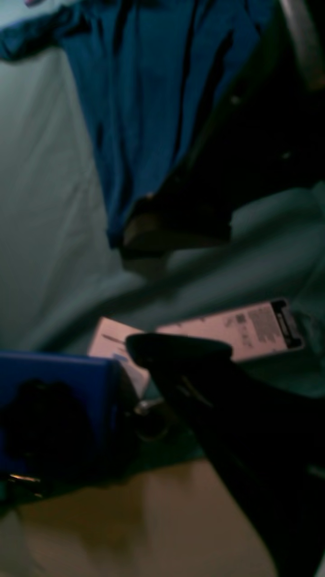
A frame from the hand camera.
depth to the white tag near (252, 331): 0.23 m
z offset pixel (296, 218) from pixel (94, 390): 0.04 m
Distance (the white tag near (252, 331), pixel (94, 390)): 0.15 m
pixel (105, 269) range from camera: 0.29 m
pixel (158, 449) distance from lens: 0.23 m
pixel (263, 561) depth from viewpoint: 0.20 m
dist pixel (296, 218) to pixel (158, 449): 0.27 m
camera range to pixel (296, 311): 0.24 m
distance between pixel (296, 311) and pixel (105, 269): 0.21 m
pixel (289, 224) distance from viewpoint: 0.26 m
